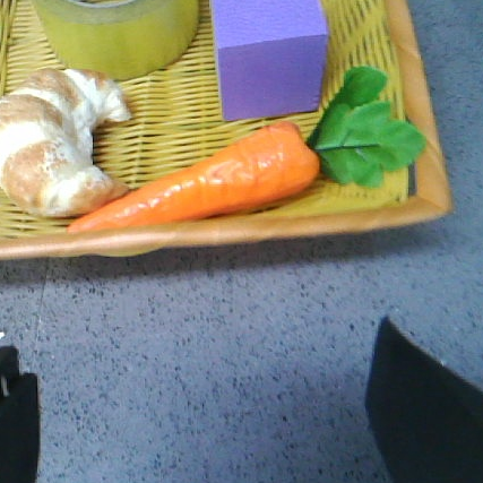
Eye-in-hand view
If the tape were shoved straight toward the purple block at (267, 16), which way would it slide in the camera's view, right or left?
Right

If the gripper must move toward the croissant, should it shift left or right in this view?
Left

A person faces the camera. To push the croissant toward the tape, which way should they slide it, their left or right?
Left

